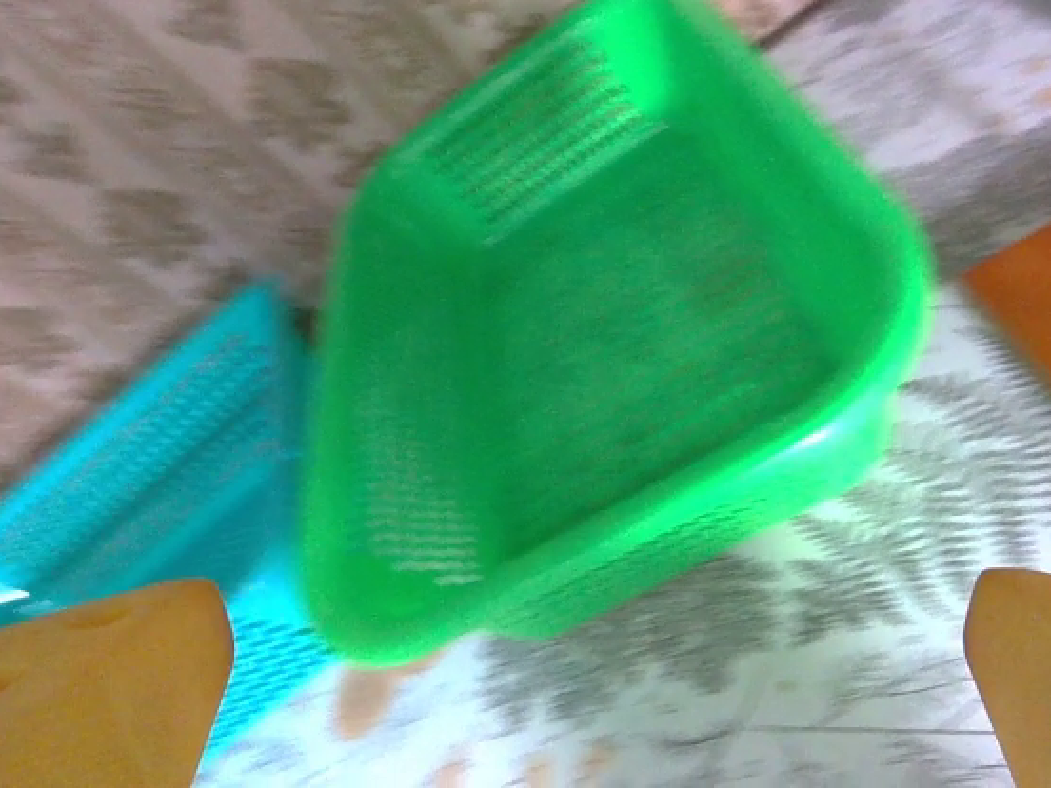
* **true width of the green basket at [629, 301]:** 10.3 inches
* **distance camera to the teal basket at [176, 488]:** 21.3 inches
